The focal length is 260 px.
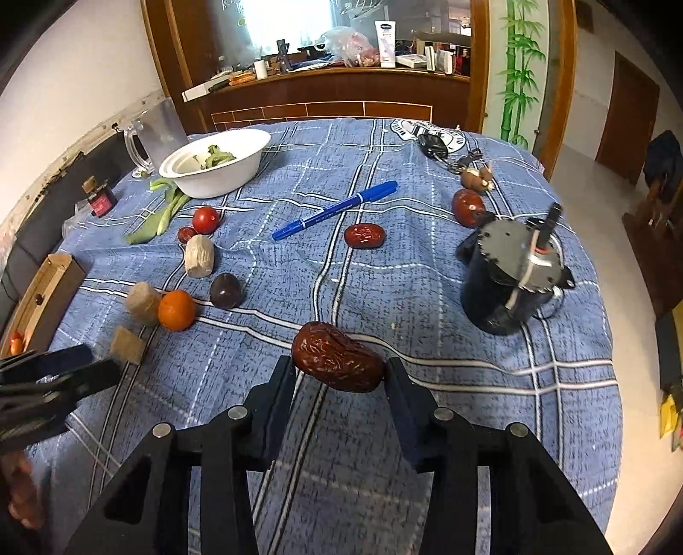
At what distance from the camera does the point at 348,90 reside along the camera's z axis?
2.005ft

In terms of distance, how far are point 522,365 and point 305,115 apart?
2.969ft

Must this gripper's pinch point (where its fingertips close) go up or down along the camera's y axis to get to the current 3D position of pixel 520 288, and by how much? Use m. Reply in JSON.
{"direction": "up", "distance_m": 0.039}

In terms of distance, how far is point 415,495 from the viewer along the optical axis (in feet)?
0.329

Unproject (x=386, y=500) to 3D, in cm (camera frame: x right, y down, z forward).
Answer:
(2.5, 10.5, 10.2)

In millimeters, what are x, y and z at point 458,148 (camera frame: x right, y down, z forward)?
(175, -210, 307)

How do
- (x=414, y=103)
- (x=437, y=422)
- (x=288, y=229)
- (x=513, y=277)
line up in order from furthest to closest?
(x=414, y=103) > (x=288, y=229) > (x=513, y=277) > (x=437, y=422)

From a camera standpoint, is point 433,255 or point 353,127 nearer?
point 433,255

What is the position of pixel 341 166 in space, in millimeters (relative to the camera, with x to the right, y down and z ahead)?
(5, -156, 294)

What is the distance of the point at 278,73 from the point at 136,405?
108.6 cm

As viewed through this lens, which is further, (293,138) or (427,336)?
(293,138)

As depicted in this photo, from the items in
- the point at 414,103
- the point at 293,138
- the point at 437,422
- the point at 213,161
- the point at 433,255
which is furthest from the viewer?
the point at 414,103

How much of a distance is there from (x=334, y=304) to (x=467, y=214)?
0.470 ft

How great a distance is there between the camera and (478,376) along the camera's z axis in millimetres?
132

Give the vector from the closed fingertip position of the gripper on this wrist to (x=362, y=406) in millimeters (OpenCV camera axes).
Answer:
(13, 25, 6)

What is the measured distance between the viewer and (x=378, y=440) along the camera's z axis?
12.3cm

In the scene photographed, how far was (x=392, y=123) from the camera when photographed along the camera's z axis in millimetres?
357

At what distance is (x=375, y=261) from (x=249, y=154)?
0.620ft

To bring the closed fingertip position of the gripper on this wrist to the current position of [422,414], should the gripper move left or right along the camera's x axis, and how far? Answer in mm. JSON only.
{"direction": "right", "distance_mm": 28}

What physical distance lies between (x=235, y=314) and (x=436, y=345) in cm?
14.0

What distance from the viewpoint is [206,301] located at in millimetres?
195

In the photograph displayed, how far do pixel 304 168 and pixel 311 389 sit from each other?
0.262m

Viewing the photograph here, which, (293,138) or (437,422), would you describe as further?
(293,138)

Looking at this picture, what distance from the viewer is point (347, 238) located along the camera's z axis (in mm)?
205

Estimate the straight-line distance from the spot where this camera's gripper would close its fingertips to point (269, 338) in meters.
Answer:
0.062

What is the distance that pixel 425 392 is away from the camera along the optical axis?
0.296 ft

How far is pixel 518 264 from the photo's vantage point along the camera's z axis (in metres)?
0.116
